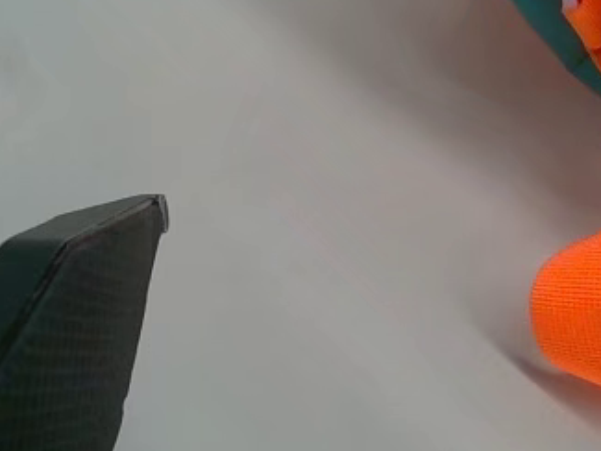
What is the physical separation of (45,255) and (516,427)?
13.8cm

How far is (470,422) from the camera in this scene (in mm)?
182

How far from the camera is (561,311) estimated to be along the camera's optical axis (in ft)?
0.55

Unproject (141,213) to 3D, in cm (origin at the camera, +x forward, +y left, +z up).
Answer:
(9.8, 2.0, 0.2)

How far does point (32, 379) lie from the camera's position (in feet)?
0.22

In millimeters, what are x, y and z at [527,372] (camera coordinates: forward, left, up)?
(185, -59, -38)

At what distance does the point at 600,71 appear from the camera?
8.06 inches

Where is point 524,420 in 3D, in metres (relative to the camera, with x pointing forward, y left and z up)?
(0.179, -0.055, -0.048)

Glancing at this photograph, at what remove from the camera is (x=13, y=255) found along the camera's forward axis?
7.6cm

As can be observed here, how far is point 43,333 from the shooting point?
0.227 ft

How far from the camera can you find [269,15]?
0.27 meters

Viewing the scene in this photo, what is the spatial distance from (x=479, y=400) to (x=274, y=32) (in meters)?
0.15

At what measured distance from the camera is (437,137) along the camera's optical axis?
229mm

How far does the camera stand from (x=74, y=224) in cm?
8.8

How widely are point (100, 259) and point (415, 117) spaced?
168mm
